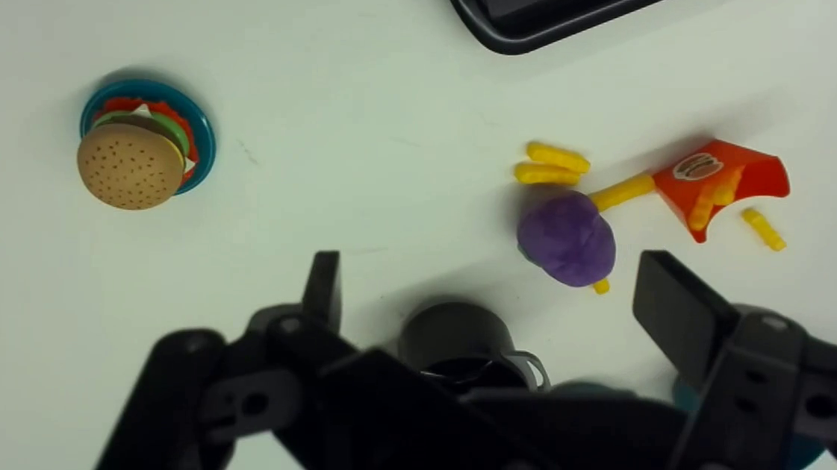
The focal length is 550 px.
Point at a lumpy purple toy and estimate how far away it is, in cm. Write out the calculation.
Pixel: (566, 238)
Endpoints: (540, 203), (597, 282)
Size in pixels = sqrt((597 - 540)^2 + (282 - 203)^2) = 97 px
Real size: about 7.8 cm
Distance from the camera = focal length * real size / size in pixels = 550 * 7.8 / 97 = 44.2 cm
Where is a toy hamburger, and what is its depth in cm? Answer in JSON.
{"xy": [132, 164], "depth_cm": 36.9}
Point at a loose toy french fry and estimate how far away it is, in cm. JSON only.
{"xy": [624, 192], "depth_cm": 46.7}
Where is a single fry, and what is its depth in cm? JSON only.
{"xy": [764, 229], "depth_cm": 49.6}
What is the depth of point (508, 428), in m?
0.082
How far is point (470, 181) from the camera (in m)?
0.466
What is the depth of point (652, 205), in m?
0.488
